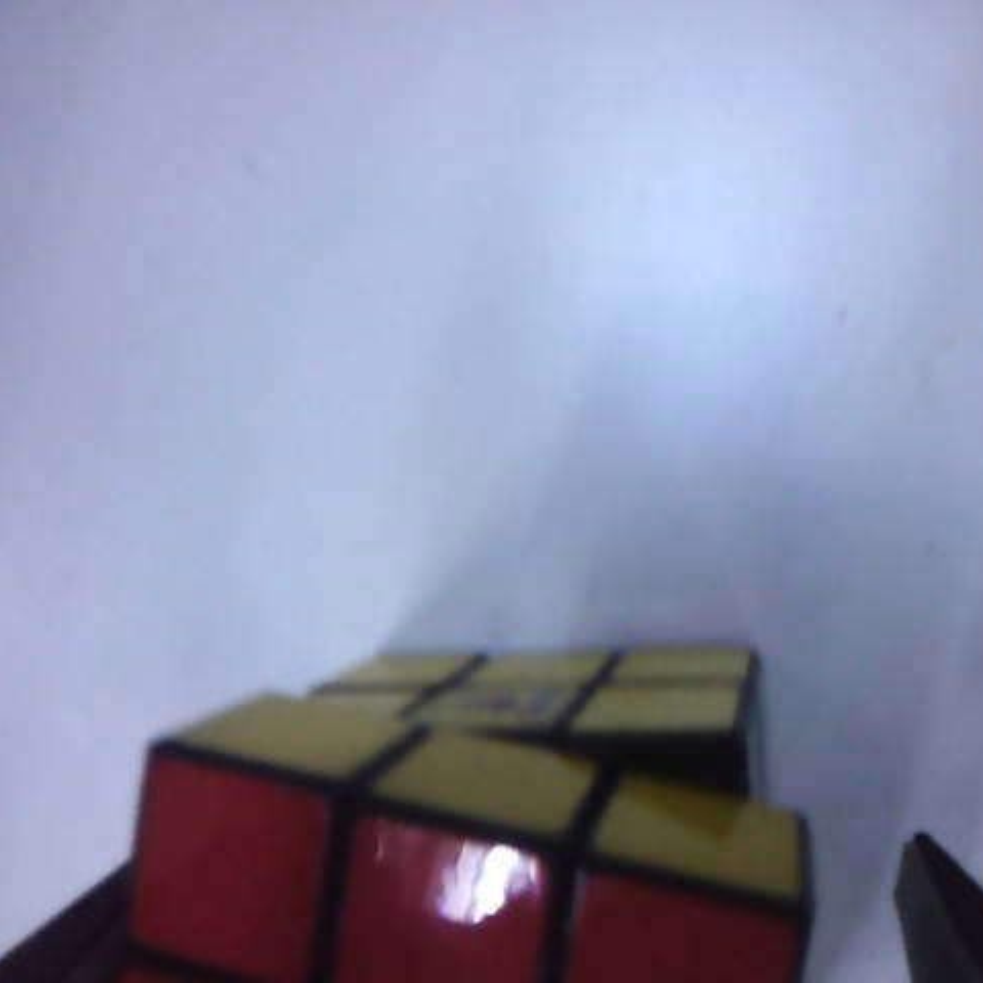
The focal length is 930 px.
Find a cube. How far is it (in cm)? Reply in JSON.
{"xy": [693, 891], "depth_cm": 7.5}
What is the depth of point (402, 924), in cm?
7.9
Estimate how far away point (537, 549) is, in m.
0.135
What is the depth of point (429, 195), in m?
0.135
